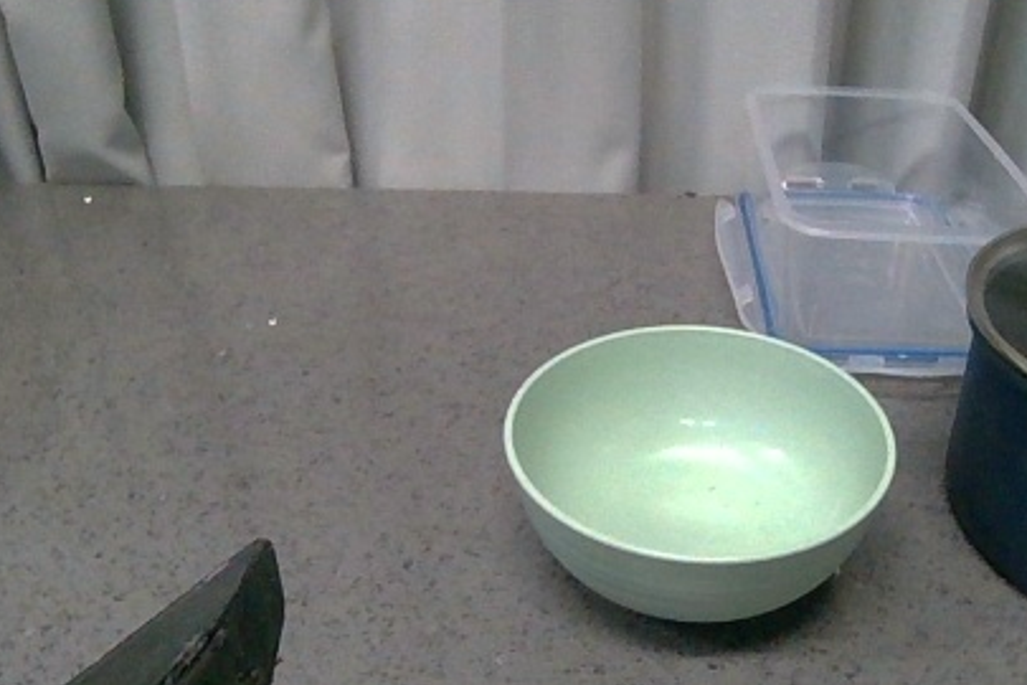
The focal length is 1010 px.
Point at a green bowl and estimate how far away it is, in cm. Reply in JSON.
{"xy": [703, 468], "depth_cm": 41.7}
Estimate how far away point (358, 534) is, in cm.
39.8
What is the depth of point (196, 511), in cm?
41.1
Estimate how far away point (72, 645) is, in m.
0.348
